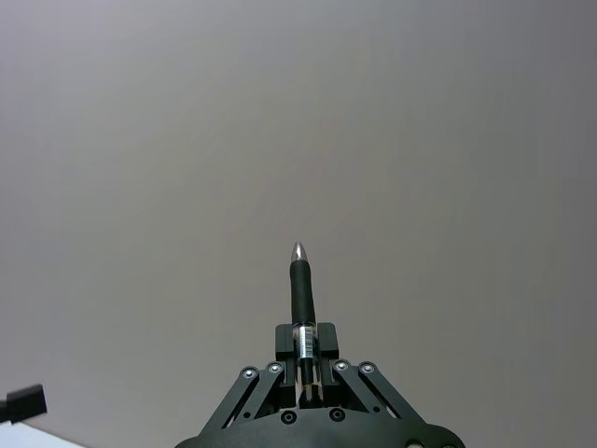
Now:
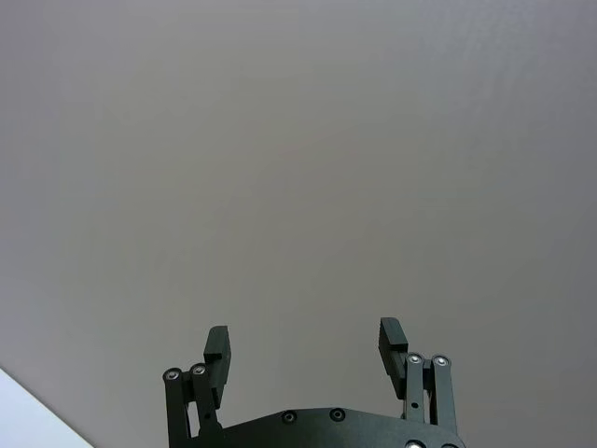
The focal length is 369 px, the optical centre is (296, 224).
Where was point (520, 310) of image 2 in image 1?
[409, 281]
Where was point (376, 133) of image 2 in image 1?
[277, 184]
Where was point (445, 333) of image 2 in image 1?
[368, 313]
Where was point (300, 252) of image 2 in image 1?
[256, 287]
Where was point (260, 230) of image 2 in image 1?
[224, 279]
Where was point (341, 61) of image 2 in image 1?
[236, 137]
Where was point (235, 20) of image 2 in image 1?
[152, 127]
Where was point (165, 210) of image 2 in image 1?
[153, 286]
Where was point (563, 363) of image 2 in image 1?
[446, 309]
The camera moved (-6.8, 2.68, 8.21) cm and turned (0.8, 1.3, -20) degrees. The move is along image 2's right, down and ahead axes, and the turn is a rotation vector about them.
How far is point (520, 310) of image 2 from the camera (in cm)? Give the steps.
Match in image 1: (409, 281)
Lens distortion: small
Corrected for the turn = (409, 281) rotated by (-0.8, -1.3, 20) degrees = (373, 320)
Shift in x = 373 − 520 = -147 px
Pixels from centre = 373 − 296 = 77 px
Depth = (focal length × move right − pixels from centre × move ahead) ÷ shift = (369 × (-6.8) − 77 × 8.21) ÷ (-147) = (-2509.2 − 632.17) ÷ (-147) = -3141.37 ÷ (-147) = 21.4 cm
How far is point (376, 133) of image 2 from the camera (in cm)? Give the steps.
Match in image 1: (277, 184)
Lens distortion: small
Corrected for the turn = (277, 184) rotated by (-0.8, -1.3, 20) degrees = (283, 184)
Shift in x = 283 − 376 = -93 px
Pixels from centre = 283 − 296 = -13 px
Depth = (focal length × move right − pixels from centre × move ahead) ÷ shift = (369 × (-6.8) − (-13) × 8.21) ÷ (-93) = (-2509.2 − (-106.73)) ÷ (-93) = -2402.47 ÷ (-93) = 25.8 cm
